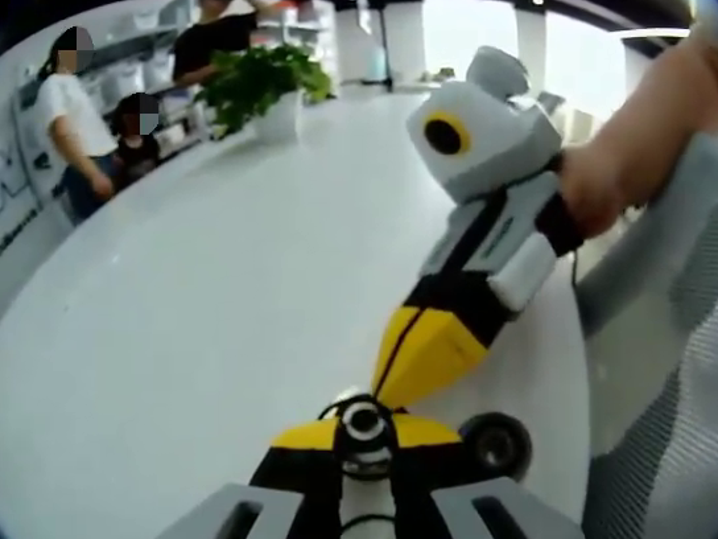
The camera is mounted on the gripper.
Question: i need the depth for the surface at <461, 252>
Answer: Roughly 134 millimeters from the viewpoint.

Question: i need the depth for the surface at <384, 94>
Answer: Roughly 1444 millimeters from the viewpoint.

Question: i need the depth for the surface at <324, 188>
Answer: Roughly 374 millimeters from the viewpoint.

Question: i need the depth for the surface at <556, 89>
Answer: Roughly 2499 millimeters from the viewpoint.

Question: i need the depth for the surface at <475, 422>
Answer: Roughly 110 millimeters from the viewpoint.

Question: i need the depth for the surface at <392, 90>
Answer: Roughly 1630 millimeters from the viewpoint.

